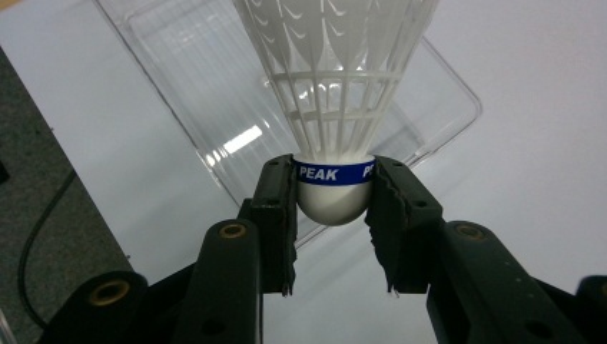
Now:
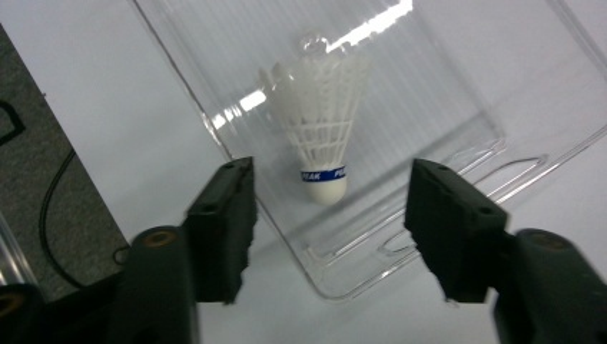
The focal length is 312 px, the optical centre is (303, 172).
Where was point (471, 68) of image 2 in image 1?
[395, 94]
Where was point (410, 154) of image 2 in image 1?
hidden
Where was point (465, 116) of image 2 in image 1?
[393, 131]
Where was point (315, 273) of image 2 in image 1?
hidden
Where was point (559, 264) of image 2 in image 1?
on the gripper
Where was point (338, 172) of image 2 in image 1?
moved
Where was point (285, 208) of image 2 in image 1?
hidden
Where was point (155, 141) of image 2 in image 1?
[147, 161]
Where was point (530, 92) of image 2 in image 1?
[441, 110]
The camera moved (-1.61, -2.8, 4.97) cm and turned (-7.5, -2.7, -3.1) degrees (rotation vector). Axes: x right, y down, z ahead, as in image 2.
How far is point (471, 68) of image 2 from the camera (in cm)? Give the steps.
Match in image 1: (395, 94)
Lens distortion: small
Corrected for the turn = (395, 94) rotated by (7.5, 2.7, 3.1) degrees = (421, 53)
Disparity in x = 421 - 471 = -50 px
Pixels from centre = 421 - 303 = 118 px
Depth = (focal length * move right - pixels from centre * move ahead) / disparity = (312 * (-1.61) - 118 * 4.97) / (-50) = (-502.32 - 586.46) / (-50) = -1088.78 / (-50) = 21.8 cm
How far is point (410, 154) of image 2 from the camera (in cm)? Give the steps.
Match in image 1: hidden, so can't triangulate
Depth ~ 20.4 cm
